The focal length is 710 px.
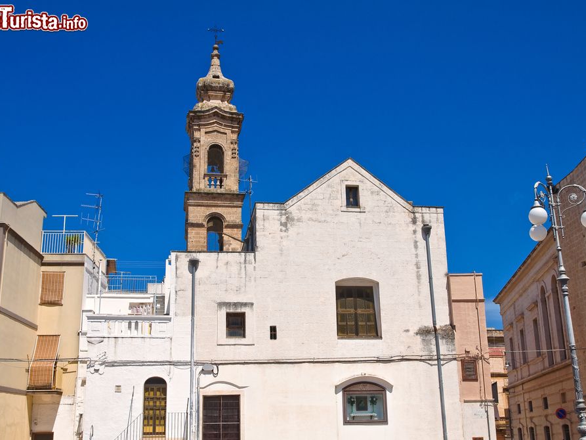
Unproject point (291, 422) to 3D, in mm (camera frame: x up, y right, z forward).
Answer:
(-7282, -48, 25644)

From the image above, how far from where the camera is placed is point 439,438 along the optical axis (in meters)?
26.1

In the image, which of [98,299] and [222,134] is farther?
[222,134]

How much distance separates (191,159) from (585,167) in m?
21.8

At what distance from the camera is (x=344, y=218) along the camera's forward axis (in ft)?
93.1

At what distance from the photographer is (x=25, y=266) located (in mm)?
27530

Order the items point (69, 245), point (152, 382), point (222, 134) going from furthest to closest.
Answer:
point (222, 134) > point (69, 245) > point (152, 382)

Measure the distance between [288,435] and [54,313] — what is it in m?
10.5

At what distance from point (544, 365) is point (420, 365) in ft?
31.4

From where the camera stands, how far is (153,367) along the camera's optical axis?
25.6 m

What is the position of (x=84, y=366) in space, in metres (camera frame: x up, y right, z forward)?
(-5.36, -7.64, 26.05)

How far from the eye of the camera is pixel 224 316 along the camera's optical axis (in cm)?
2638

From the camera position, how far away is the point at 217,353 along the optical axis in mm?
25988

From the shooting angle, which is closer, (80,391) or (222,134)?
(80,391)

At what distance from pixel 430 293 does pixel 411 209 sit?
3.50 metres

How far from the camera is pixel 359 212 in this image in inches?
1124

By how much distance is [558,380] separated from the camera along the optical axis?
30918 millimetres

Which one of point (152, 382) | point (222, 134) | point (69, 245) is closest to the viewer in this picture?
point (152, 382)

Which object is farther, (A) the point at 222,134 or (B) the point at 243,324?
(A) the point at 222,134

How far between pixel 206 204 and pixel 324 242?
12833 millimetres

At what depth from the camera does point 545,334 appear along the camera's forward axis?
111ft

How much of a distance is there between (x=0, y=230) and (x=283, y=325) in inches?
431

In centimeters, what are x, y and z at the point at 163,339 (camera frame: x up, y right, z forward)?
(-434, -474, 2592)
